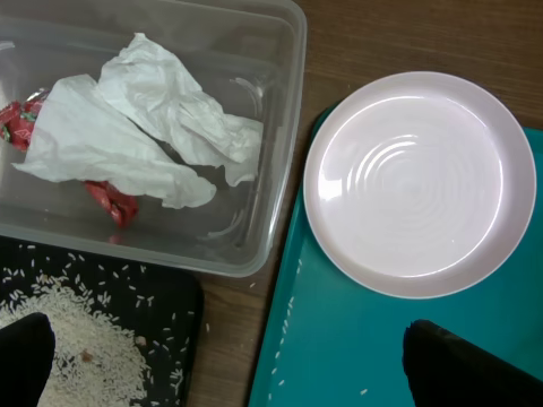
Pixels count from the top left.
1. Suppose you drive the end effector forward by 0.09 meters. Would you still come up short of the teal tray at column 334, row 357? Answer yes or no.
yes
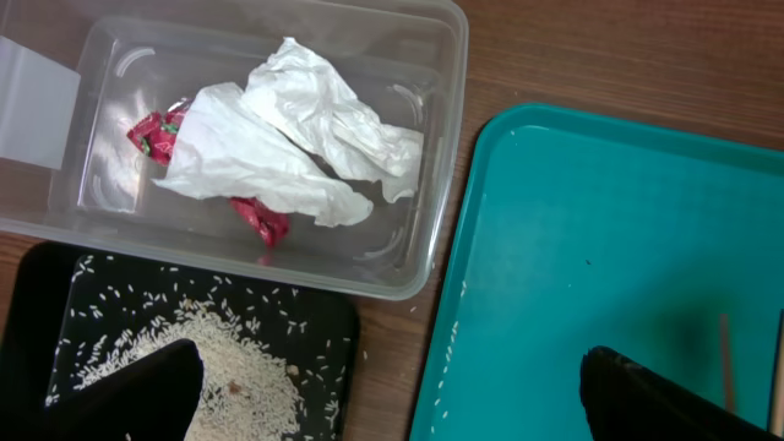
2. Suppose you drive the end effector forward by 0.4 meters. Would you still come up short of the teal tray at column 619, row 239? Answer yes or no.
no
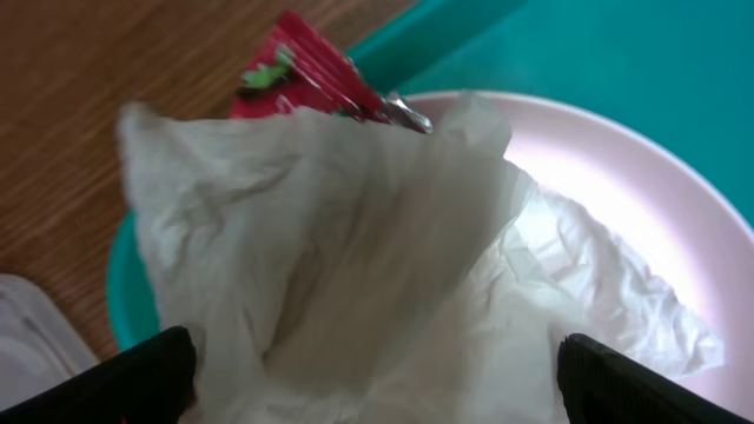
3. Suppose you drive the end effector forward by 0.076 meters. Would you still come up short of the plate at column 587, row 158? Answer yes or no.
no
